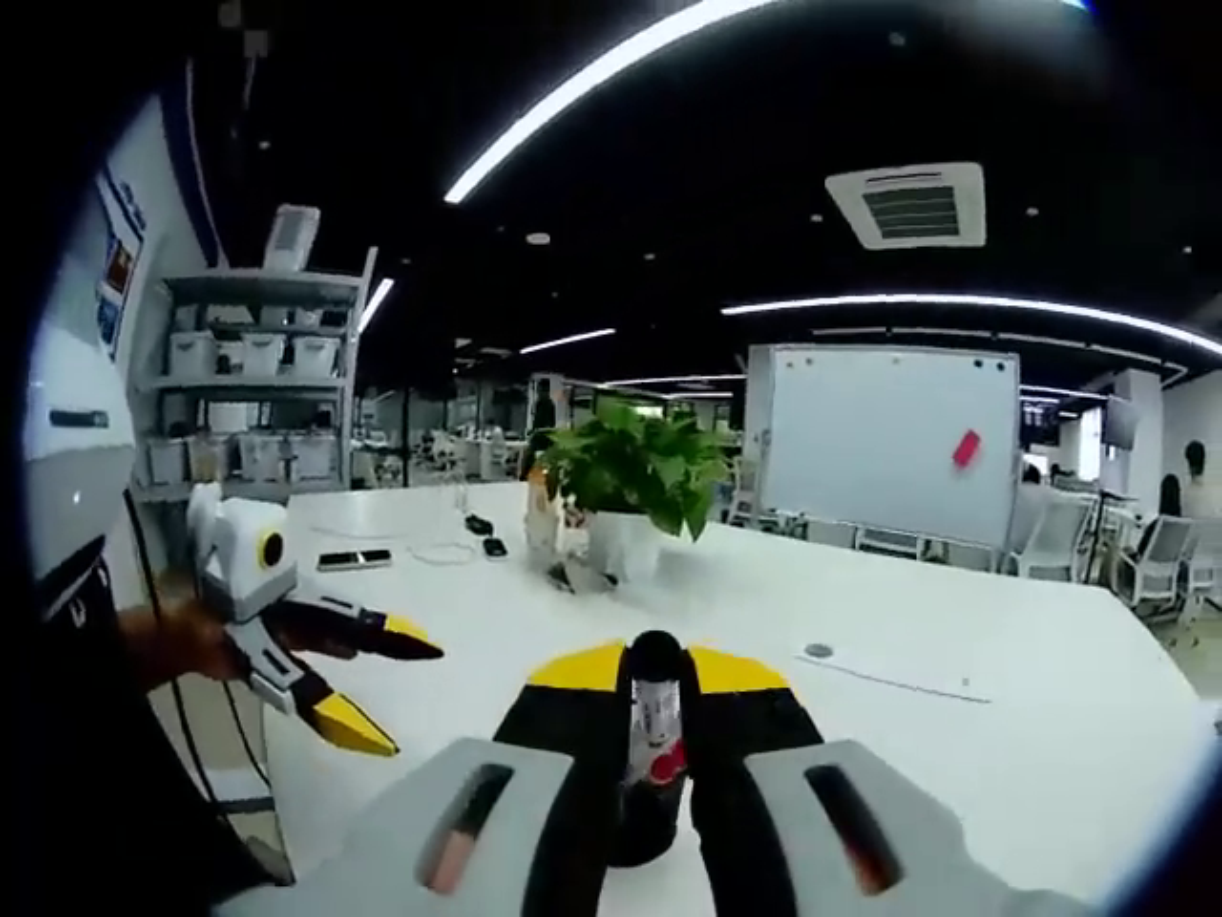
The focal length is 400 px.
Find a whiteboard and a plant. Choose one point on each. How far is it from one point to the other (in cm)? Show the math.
Whiteboard: at (871, 421), depth ≈ 119.6 cm
Plant: at (625, 463), depth ≈ 70.0 cm
Offset across the image ≈ 81.8 cm
Depth offset = 119.6 - 70.0 = 49.6 cm
Distance = √(offset across the image² + depth offset²) = √(81.8² + 49.6²) = 95.7 cm
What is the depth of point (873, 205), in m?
1.825
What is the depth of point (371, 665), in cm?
36.2
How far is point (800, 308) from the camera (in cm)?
423.2
